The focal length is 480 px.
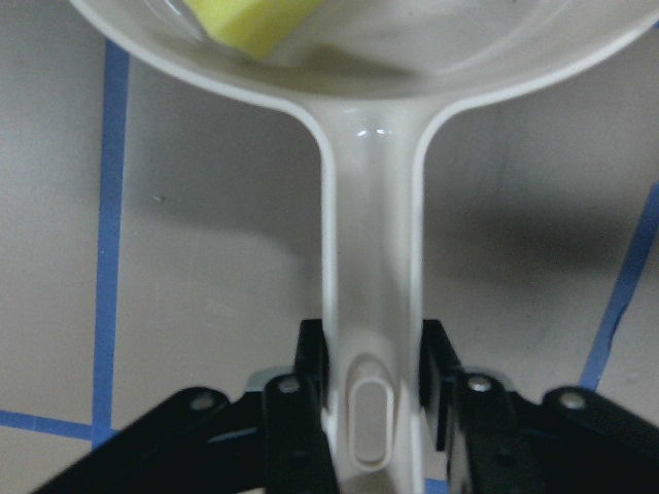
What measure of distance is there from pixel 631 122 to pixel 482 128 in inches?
2.48

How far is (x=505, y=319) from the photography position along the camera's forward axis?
21.4 centimetres

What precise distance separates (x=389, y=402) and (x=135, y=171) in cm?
14.0

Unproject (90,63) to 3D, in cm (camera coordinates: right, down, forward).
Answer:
(-9.9, -7.4, 19.3)

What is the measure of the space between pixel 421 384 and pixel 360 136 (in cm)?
7.8

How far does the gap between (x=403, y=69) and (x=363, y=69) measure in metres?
0.014

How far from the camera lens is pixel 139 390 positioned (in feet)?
0.723

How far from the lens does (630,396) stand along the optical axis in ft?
0.727

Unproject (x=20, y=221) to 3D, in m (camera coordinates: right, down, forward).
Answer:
(-0.136, -0.011, 0.206)

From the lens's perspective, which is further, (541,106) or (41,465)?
(41,465)

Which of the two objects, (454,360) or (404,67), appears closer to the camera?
(454,360)

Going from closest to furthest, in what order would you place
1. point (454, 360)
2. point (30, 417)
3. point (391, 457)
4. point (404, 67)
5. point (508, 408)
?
point (508, 408), point (454, 360), point (391, 457), point (404, 67), point (30, 417)

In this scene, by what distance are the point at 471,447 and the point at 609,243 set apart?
160mm

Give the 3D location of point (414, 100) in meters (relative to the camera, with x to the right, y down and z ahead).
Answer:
(0.026, -0.046, 0.151)

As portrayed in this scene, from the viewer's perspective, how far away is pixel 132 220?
8.08 inches

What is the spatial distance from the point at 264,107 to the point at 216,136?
0.023m

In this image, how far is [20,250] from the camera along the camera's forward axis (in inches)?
8.18

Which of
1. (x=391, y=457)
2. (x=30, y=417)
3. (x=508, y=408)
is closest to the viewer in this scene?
(x=508, y=408)

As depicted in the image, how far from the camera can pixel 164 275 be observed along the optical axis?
210 millimetres

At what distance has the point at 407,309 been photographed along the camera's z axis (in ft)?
0.488

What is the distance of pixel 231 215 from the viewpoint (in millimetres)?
205

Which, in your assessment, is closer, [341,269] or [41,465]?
[341,269]

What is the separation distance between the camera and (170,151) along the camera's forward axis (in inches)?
7.86
